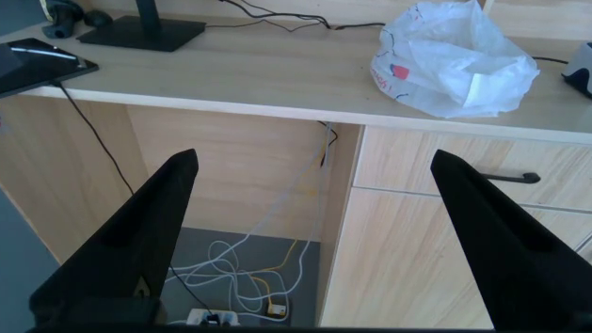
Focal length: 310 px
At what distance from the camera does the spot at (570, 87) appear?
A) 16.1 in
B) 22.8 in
B
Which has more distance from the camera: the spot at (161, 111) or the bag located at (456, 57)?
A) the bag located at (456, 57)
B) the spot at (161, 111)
B
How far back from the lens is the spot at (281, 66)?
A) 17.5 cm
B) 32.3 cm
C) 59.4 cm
C
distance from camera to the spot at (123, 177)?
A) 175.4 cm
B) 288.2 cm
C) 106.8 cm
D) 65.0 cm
C
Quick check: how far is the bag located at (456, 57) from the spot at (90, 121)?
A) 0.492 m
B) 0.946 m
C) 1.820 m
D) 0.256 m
B
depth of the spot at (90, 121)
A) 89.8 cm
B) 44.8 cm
A
